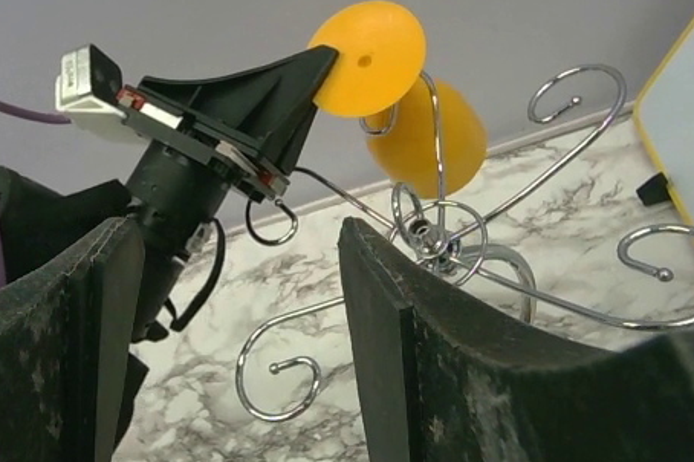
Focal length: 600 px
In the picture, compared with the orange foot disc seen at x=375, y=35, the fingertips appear lower.
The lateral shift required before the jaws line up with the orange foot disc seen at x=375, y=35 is 0.07 metres to the right.
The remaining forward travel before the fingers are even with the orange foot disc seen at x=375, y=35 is 0.20 metres.
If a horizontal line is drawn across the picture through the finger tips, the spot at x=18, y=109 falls above it.
